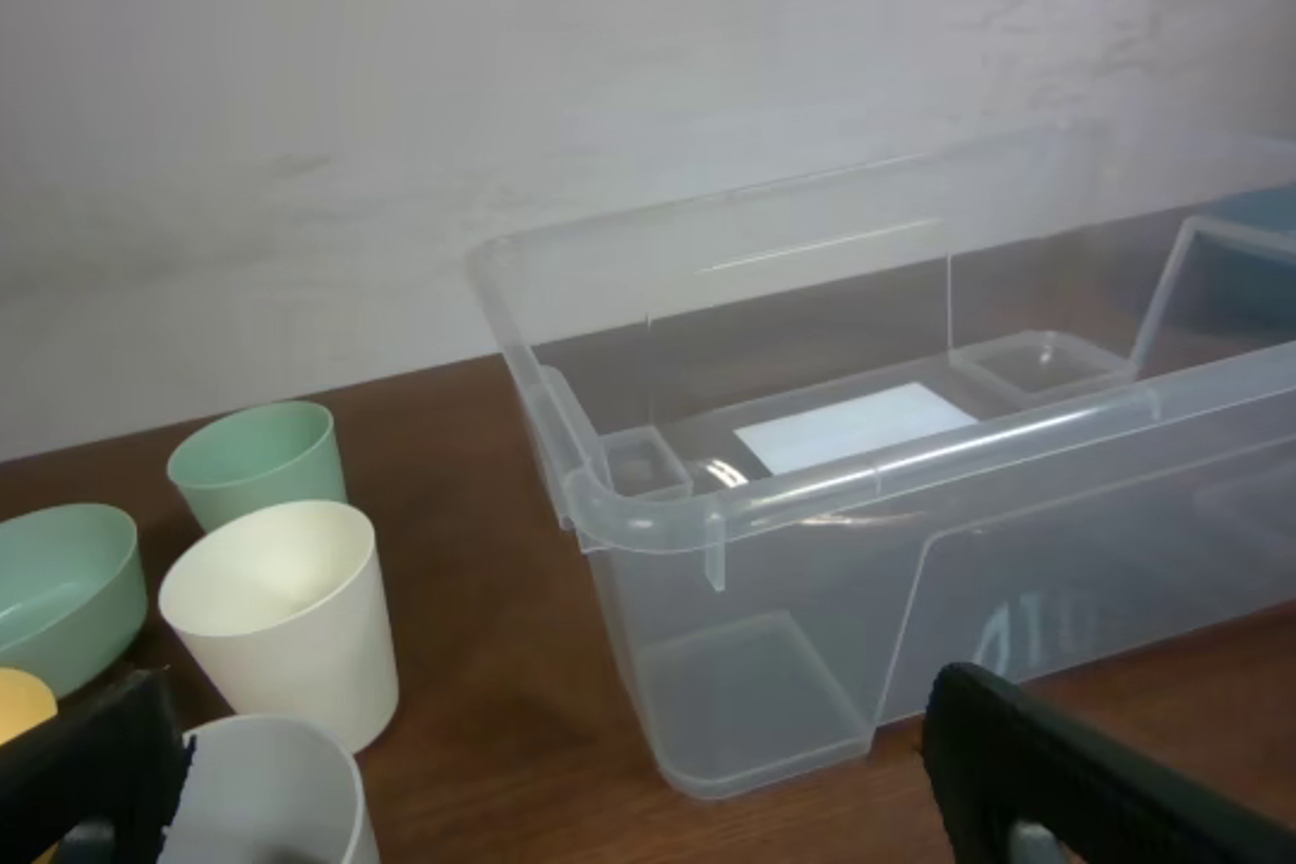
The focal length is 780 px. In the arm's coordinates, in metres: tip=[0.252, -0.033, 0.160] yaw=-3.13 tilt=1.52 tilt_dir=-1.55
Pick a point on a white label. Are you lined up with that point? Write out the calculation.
White label: pixel (898, 416)
Spot straight below the gripper: below the image
Gap right in the image ≈ 0.178 m
Gap up in the image ≈ 0.336 m
Image right, in the arm's axes = (cos(yaw), sin(yaw)) = (cos(-3.13), sin(-3.13)) = (-1.000, -0.012)
Image up, in the arm's axes = (-sin(yaw), cos(yaw)) = (0.012, -1.000)
Move = gap right × image right + gap up × image up = 0.178 × (-1.000, -0.012) + 0.336 × (0.012, -1.000) = (-0.174, -0.338) m
Target = tip + move = (0.252, -0.033) + (-0.174, -0.338) = (0.078, -0.371) m
Length of the move = √((-0.174)² + (-0.338)²) = 0.380 m
Lined up (within 0.02 m)? 0.380 ≥ 0.02, so no
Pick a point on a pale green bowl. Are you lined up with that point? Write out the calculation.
Pale green bowl: pixel (27, 601)
Spot straight below the gripper: below the image
Gap right in the image ≈ -0.312 m
Gap up in the image ≈ 0.252 m
Image right, in the arm's axes = (cos(yaw), sin(yaw)) = (cos(-3.13), sin(-3.13)) = (-1.000, -0.012)
Image up, in the arm's axes = (-sin(yaw), cos(yaw)) = (0.012, -1.000)
Move = gap right × image right + gap up × image up = -0.312 × (-1.000, -0.012) + 0.252 × (0.012, -1.000) = (0.315, -0.248) m
Target = tip + move = (0.252, -0.033) + (0.315, -0.248) = (0.567, -0.281) m
Length of the move = √(0.315² + (-0.248)²) = 0.401 m
Lined up (within 0.02 m)? 0.401 ≥ 0.02, so no
